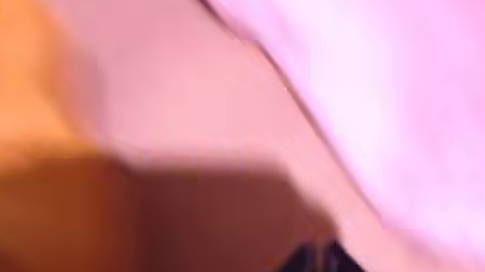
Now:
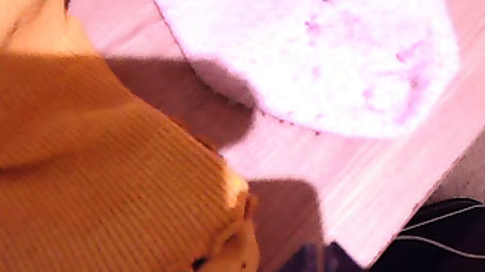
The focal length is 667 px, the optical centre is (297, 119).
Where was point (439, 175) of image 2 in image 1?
out of view
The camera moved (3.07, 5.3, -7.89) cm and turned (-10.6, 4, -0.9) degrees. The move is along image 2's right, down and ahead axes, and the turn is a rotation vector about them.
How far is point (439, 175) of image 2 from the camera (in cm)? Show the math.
Match in image 1: out of view, so can't triangulate
Depth ≈ 23.9 cm
